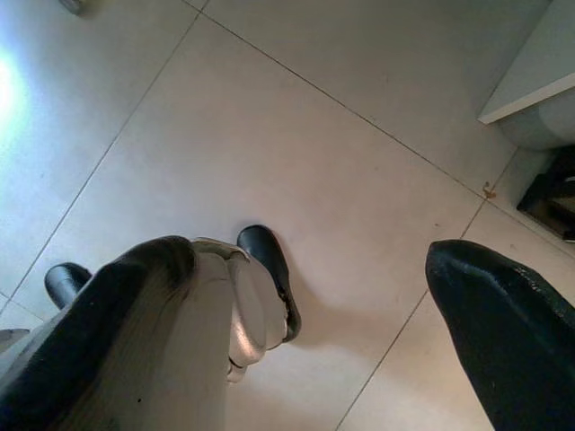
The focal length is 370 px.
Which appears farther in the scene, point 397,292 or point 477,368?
point 397,292

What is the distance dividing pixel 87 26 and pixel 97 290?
0.703 m

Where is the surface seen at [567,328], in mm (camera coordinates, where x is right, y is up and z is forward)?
(47, -19, 60)

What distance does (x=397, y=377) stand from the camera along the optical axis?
622 millimetres

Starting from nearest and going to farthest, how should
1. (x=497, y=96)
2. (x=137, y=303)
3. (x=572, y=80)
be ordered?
(x=137, y=303)
(x=572, y=80)
(x=497, y=96)

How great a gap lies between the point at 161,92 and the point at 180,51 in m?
0.076

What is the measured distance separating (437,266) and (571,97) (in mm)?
533

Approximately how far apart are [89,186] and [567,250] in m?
0.830

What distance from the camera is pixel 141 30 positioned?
61.2cm

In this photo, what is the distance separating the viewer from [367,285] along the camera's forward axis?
619mm

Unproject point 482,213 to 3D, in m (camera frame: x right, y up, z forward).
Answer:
(0.337, -0.003, 0.624)

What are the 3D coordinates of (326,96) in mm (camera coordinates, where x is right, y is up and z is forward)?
(67, 195, 613)

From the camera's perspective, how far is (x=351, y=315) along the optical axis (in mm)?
620

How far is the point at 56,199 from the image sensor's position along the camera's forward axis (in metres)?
0.611

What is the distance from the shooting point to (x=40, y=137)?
0.612 m

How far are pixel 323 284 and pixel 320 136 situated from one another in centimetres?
25.1

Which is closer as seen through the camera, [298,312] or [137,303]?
[137,303]

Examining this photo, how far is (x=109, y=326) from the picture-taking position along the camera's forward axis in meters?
0.062

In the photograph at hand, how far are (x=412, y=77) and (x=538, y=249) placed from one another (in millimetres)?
370

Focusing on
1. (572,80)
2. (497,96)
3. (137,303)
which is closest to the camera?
(137,303)

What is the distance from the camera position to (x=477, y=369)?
0.081 m

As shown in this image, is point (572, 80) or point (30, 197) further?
point (30, 197)

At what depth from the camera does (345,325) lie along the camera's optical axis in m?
0.620
